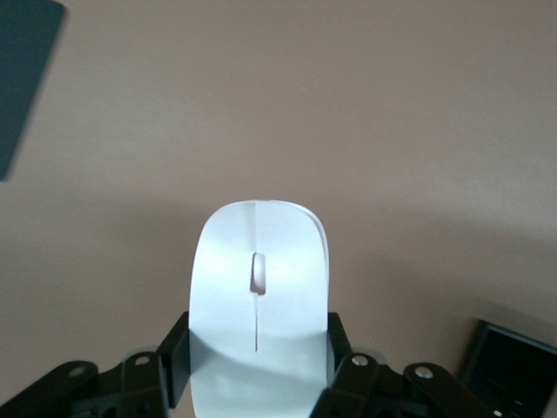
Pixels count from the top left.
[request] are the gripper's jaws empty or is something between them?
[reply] there's something white between them.
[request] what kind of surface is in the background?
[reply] a plain, smooth beige-brown surface
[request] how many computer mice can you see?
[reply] there's just one.
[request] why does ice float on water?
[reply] ice is less dense than liquid water because its molecules spread out when it freezes.
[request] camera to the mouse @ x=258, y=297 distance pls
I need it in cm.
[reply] 13.6
